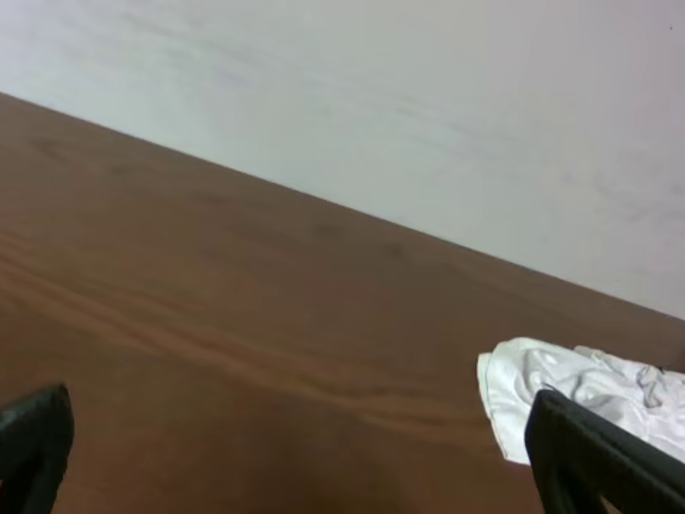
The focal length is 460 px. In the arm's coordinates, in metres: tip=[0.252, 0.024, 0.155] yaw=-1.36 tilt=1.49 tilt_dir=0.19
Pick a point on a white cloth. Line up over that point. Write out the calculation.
White cloth: at (667, 406)
Where the gripper would land: below the image
Gap right in the image ≈ 0.346 m
Gap up in the image ≈ 0.209 m
Image right, in the arm's axes = (cos(yaw), sin(yaw)) = (cos(-1.36), sin(-1.36)) = (0.209, -0.978)
Image up, in the arm's axes = (-sin(yaw), cos(yaw)) = (0.978, 0.209)
Move = gap right · image right + gap up · image up = 0.346 · (0.209, -0.978) + 0.209 · (0.978, 0.209) = (0.277, -0.295) m
Target = tip + move = (0.252, 0.024) + (0.277, -0.295) = (0.529, -0.271) m
Distance to move = √(0.277² + (-0.295)²) = 0.405 m
Lined up already (within 0.02 m)? 0.405 ≥ 0.02, so no
